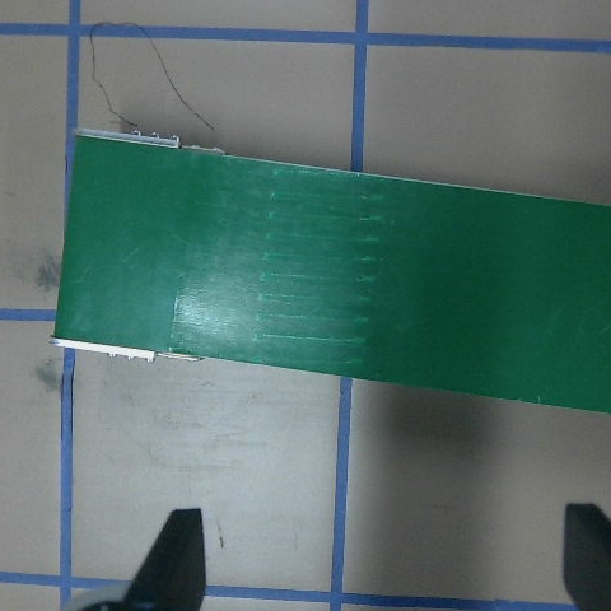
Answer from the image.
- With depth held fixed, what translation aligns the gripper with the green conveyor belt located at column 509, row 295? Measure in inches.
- Adjust 4.6 inches right and 1.5 inches up.
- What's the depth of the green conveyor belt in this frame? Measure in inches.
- Roughly 16.9 inches from the viewpoint.
